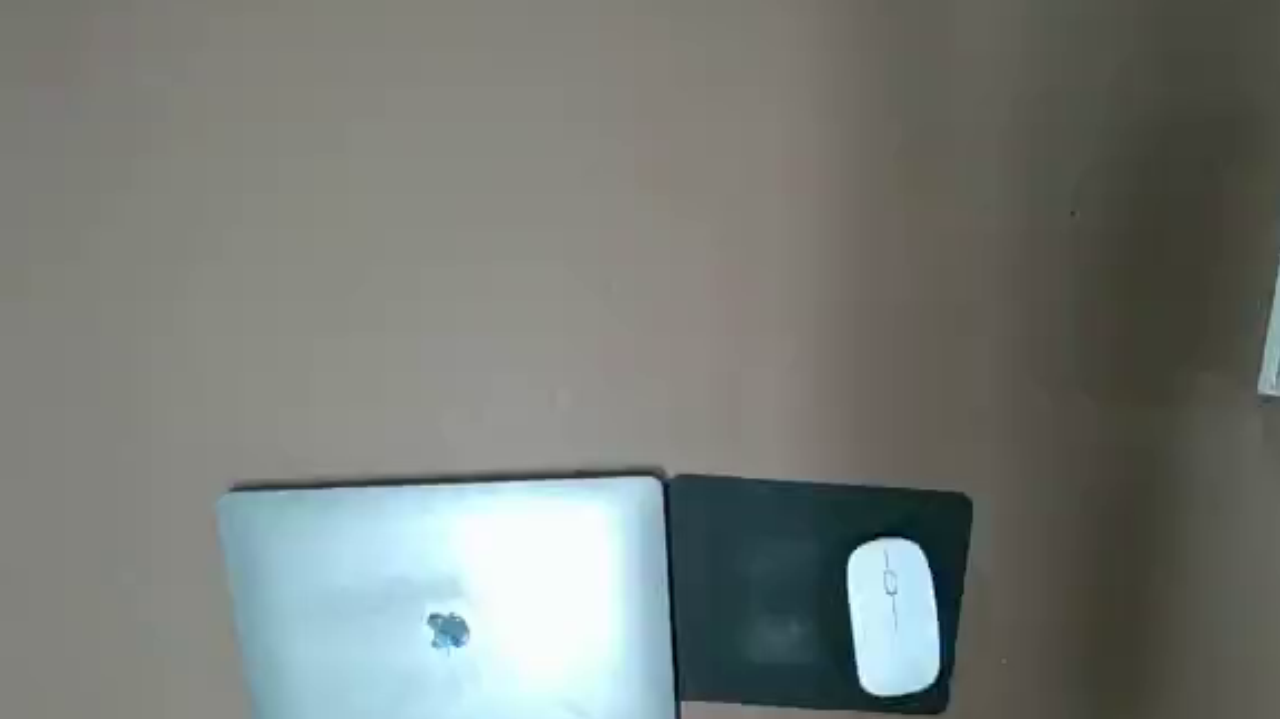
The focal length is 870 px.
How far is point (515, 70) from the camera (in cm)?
53.6
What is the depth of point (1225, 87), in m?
0.533
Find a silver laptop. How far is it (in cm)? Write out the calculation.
Position in the image: (466, 624)
Edge pixels: (239, 636), (668, 620)
Span in the image = sqrt((668 - 239)^2 + (636 - 620)^2) = 429 px
True span: about 30.2 cm
Distance = focal length * true span / span in the image = 870 * 30.2 / 429 = 61.2 cm
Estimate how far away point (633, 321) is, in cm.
56.6
